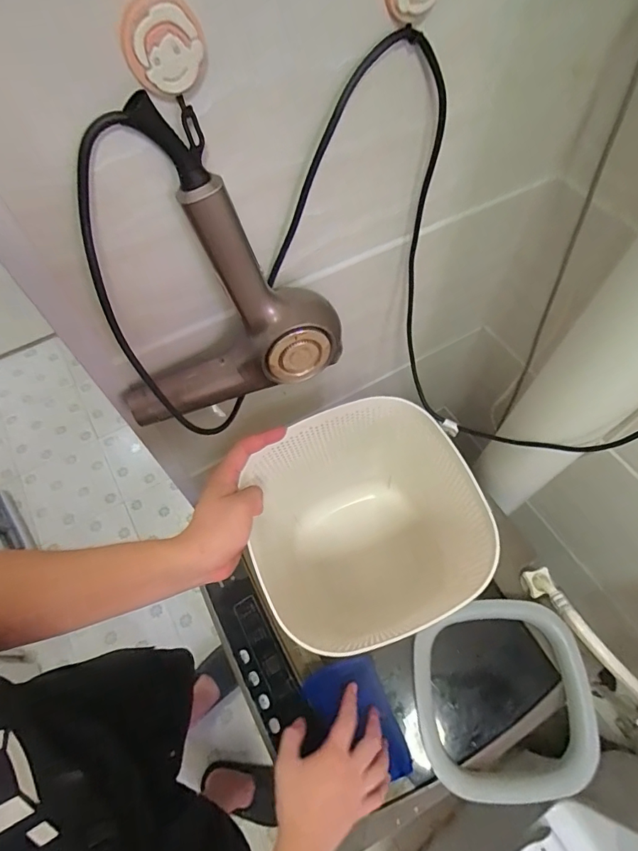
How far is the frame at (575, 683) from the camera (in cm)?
57.4
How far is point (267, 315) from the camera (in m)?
0.348
